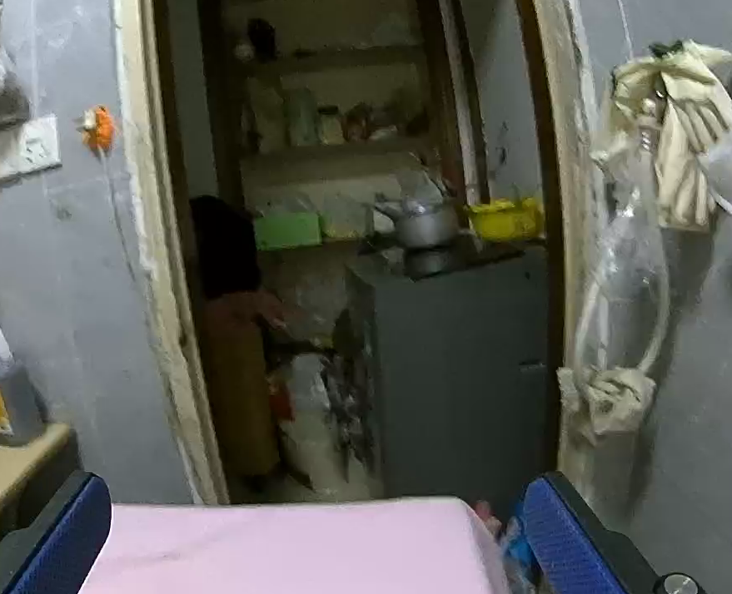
Query: Give a pixel on any cloth, and its distance along the optical axis in inches.
Result: (x=309, y=578), 17.1 inches
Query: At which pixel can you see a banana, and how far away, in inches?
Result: no banana in this image
